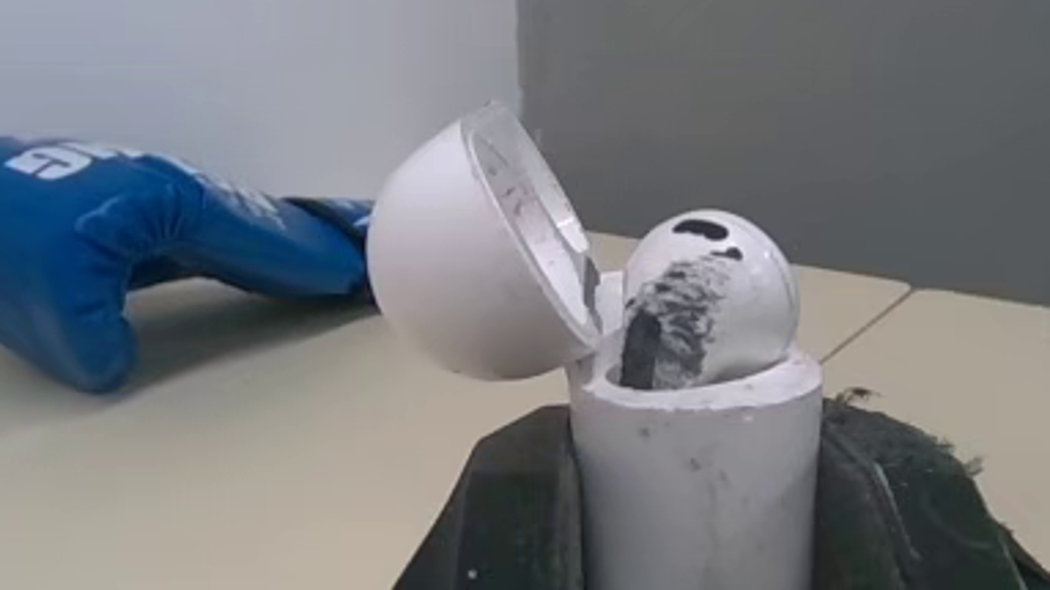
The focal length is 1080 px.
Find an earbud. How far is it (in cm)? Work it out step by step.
Location: (708, 286)
Edges: (626, 300), (796, 300)
Size in pixels = 796 − 626 = 170 px
Physical size ≈ 1.3 cm
Distance = focal length × physical size / size in pixels = 1080 × 1.3 / 170 = 8.3 cm
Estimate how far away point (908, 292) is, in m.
0.651
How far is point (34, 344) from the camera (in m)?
0.473
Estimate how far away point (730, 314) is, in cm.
8.2
